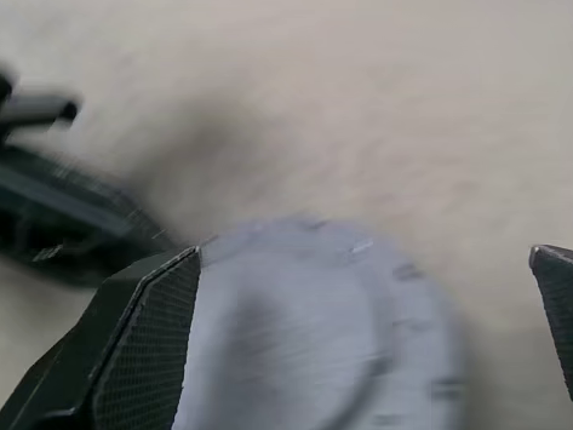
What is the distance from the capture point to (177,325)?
0.088 m

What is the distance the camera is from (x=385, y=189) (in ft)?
0.557

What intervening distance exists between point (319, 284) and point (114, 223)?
57mm

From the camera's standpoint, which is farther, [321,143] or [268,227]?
[321,143]

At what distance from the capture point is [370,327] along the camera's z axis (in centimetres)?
11.4

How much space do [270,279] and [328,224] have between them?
26 millimetres

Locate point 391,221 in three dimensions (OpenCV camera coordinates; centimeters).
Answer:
(3.5, 0.2, 15.7)

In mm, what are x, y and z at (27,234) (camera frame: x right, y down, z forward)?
(-71, 5, 134)

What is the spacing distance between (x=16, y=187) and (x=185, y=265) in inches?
2.61

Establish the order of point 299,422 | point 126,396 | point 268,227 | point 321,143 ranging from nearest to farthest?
1. point 126,396
2. point 299,422
3. point 268,227
4. point 321,143

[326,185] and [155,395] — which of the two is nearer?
[155,395]

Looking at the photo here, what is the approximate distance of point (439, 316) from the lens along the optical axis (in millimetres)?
111

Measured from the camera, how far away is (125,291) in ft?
0.242

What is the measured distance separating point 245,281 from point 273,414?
0.036 m

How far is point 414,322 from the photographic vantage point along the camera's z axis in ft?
0.367

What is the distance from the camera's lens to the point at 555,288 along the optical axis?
0.089 meters

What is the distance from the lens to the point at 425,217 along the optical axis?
15.7 centimetres
